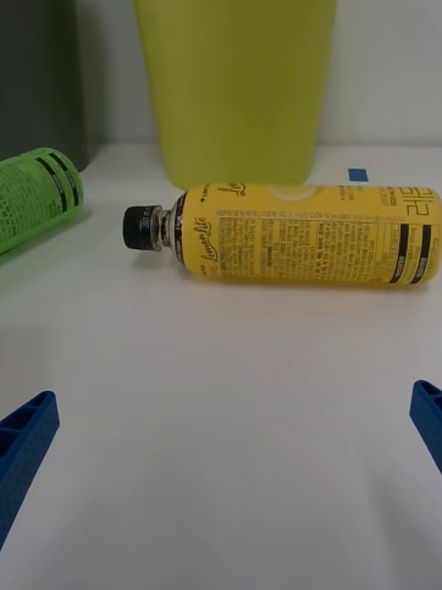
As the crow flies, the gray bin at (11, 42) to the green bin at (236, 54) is 205 mm.
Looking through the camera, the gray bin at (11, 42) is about 414 mm away.
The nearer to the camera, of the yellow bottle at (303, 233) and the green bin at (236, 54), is the yellow bottle.
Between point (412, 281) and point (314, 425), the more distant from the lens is point (412, 281).
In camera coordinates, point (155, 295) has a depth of 325 mm.
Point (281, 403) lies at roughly 242 mm from the camera.
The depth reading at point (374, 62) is 530 mm.
